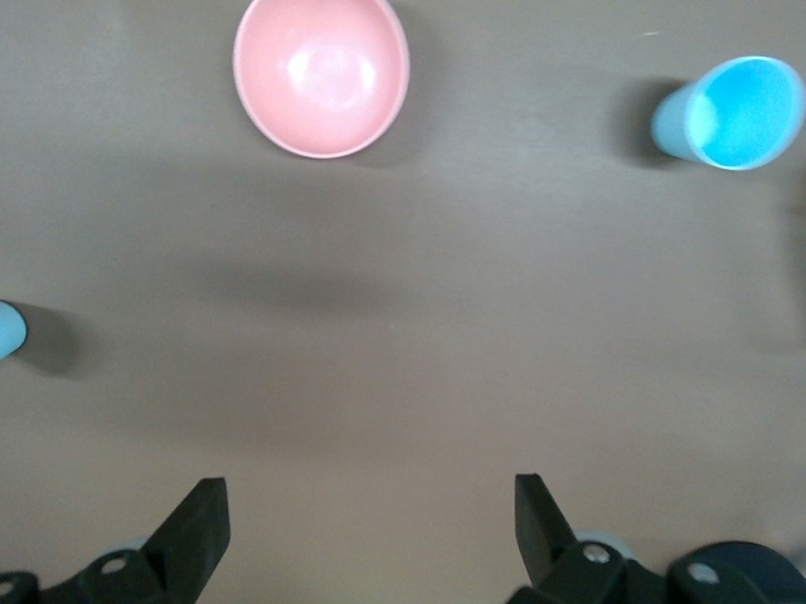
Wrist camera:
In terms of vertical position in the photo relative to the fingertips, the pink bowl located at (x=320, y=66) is further up.
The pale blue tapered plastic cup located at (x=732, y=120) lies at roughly 15.5 inches from the camera.
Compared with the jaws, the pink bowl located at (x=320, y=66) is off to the left.
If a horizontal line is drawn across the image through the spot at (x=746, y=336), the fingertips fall below it.
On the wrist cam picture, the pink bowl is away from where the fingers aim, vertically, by 9.0 inches up.
